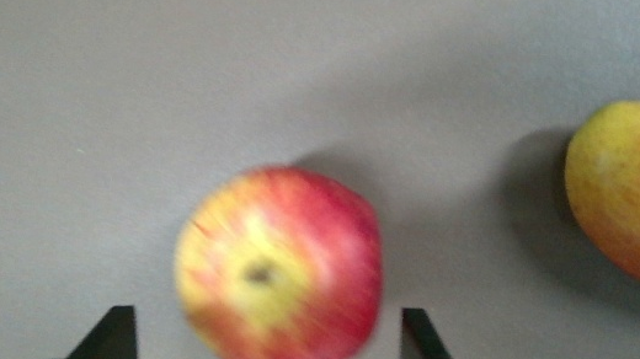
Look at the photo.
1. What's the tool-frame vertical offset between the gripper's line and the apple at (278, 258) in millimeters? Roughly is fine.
33 millimetres up
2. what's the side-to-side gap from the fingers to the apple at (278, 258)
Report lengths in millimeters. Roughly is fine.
5 millimetres right
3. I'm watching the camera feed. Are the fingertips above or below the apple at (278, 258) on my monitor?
below
